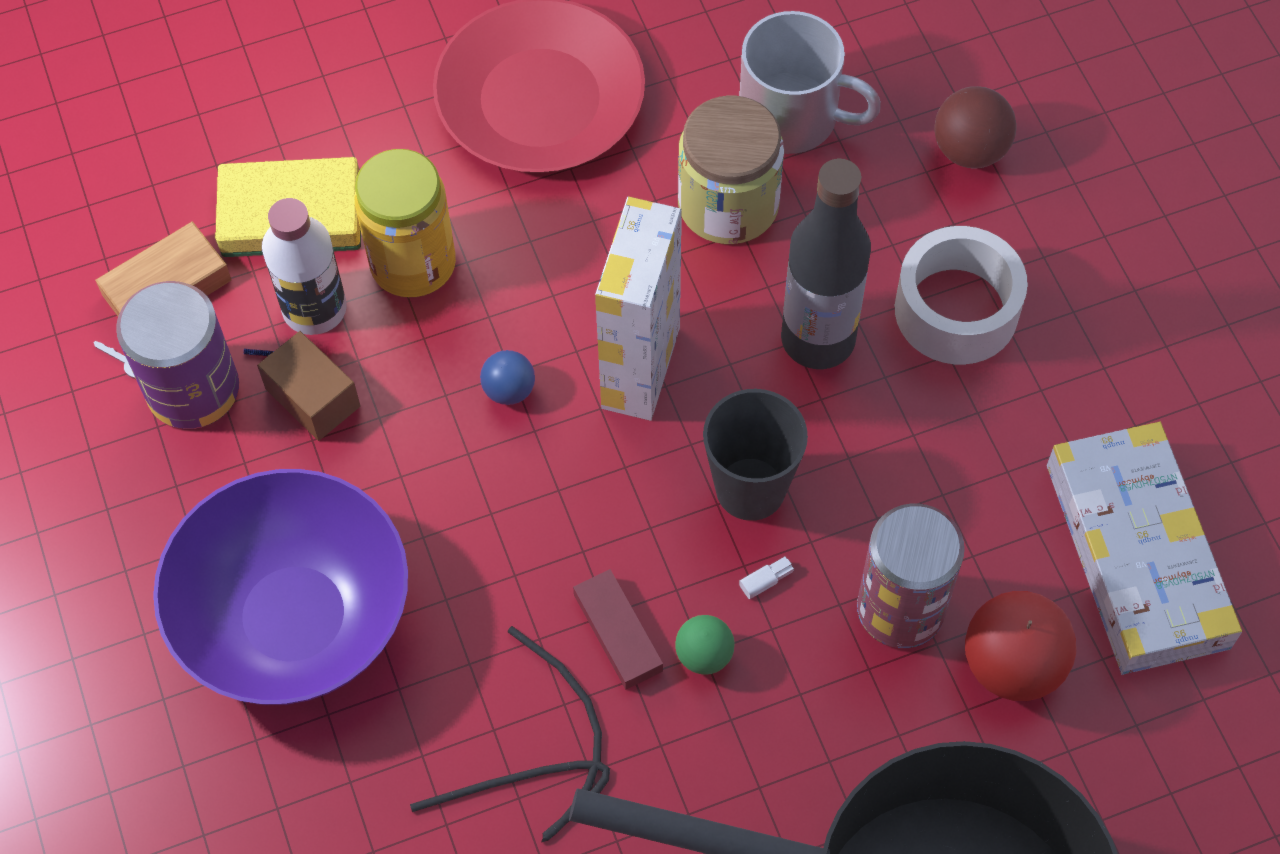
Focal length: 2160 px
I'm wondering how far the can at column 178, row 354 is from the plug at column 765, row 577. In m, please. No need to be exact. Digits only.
0.5
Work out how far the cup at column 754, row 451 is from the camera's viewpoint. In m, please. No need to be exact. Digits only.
1.7
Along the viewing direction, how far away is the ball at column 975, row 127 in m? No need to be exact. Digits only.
1.7
